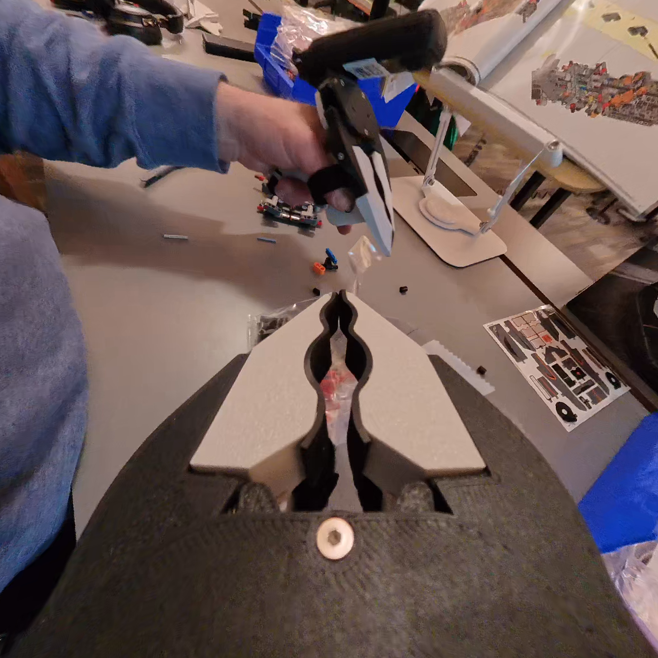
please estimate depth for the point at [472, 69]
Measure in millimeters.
Looks like 368 mm.
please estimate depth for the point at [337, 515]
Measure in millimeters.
Looks like 53 mm.
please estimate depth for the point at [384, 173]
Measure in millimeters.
Looks like 310 mm.
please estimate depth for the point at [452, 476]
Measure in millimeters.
Looks like 63 mm.
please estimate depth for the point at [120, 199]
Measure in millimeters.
Looks like 365 mm.
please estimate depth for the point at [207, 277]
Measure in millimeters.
Looks like 334 mm.
